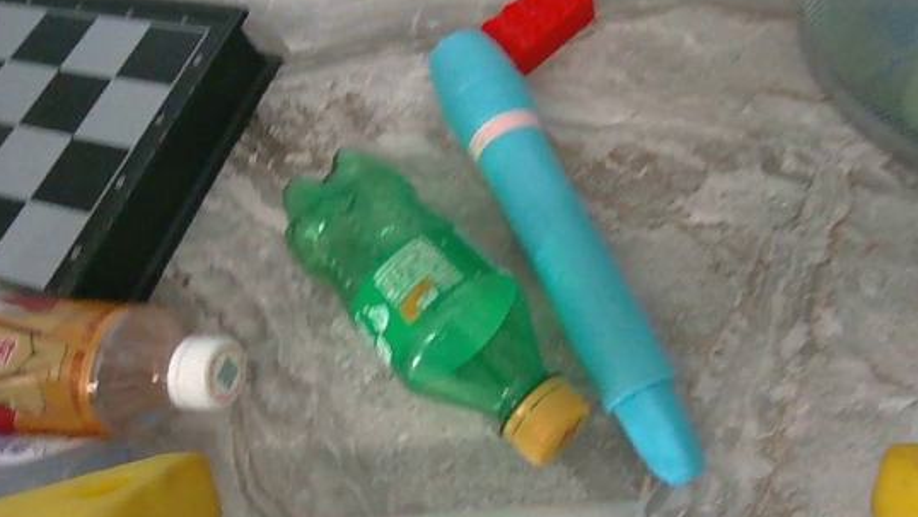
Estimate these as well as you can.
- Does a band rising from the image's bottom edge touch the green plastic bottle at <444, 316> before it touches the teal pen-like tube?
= yes
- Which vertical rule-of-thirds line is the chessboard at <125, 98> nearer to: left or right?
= left
